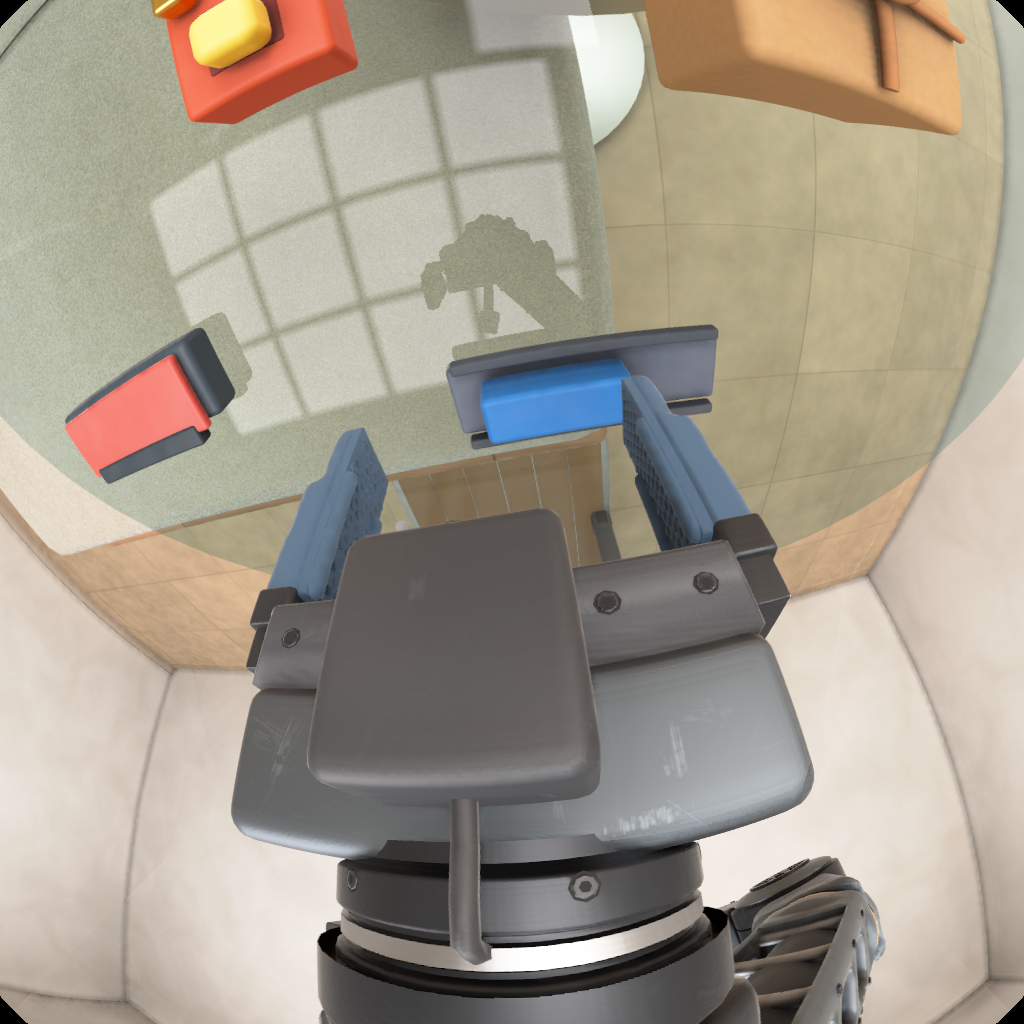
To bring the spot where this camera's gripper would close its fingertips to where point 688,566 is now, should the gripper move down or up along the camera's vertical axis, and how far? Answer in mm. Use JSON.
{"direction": "down", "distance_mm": 40}

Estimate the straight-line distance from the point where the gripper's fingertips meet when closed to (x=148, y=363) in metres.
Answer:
0.248

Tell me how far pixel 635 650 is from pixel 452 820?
37 millimetres

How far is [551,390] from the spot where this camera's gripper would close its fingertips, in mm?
91

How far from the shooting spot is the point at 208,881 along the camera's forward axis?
4.119 ft

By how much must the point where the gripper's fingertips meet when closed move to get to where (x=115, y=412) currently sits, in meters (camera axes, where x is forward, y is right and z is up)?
(0.051, -0.281, 0.042)

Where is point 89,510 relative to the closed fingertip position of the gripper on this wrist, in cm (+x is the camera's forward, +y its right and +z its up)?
(46.5, -94.8, -2.7)

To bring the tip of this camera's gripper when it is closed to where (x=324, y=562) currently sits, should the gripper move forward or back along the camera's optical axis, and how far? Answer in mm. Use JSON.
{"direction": "back", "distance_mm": 51}

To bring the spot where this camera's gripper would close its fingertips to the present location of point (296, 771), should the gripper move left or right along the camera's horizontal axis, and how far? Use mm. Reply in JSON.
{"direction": "left", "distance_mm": 29}

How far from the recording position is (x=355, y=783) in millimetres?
35

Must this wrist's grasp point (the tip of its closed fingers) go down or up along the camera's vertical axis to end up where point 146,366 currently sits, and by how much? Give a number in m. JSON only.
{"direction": "up", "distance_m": 0.067}

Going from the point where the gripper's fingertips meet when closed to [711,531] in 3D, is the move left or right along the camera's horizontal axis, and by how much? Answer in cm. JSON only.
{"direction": "right", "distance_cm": 5.1}

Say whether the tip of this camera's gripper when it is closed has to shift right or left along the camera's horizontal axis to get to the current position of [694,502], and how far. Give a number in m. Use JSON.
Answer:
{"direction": "right", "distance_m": 0.049}

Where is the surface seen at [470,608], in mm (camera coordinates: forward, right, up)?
(47, -5, -11)

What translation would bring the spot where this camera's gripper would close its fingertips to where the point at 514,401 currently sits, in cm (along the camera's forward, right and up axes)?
(8.0, 0.7, 3.2)

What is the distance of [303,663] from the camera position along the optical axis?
7.0 centimetres

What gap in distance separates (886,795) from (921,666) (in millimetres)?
731

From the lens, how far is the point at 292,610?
79mm

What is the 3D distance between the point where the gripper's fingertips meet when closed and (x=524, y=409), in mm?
89

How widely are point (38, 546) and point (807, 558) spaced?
4.259m
